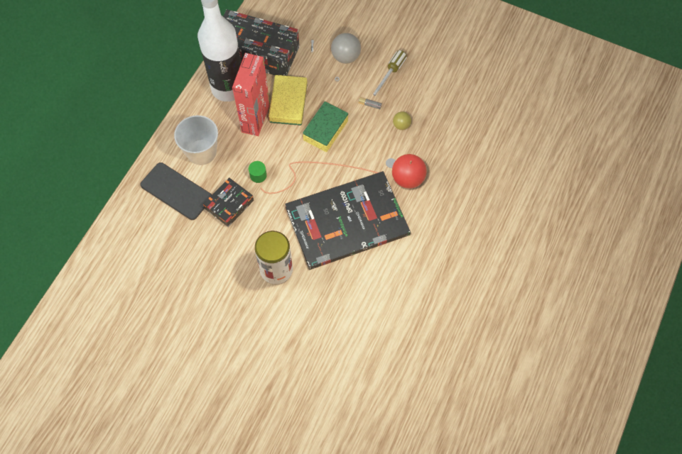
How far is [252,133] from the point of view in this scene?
1.722 m

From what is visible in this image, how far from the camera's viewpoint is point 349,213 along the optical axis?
1.636 metres

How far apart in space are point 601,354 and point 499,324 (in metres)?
0.200

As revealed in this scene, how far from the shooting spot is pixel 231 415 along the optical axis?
148.6 centimetres

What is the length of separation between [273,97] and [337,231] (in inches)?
13.46

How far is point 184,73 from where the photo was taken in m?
2.587

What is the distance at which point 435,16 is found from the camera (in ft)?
6.103

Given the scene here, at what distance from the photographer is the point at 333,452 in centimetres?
146.0

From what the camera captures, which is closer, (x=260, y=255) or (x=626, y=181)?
(x=260, y=255)

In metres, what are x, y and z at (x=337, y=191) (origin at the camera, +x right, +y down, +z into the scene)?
(-0.007, -0.074, 1.656)

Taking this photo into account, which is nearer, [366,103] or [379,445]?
[379,445]

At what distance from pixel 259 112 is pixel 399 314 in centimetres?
51.3

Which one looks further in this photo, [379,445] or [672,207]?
[672,207]

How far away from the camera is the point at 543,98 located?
5.809 feet

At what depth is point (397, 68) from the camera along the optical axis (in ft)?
5.836

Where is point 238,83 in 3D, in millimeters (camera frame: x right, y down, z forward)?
(-201, -282, 1575)

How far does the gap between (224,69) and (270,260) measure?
1.437ft
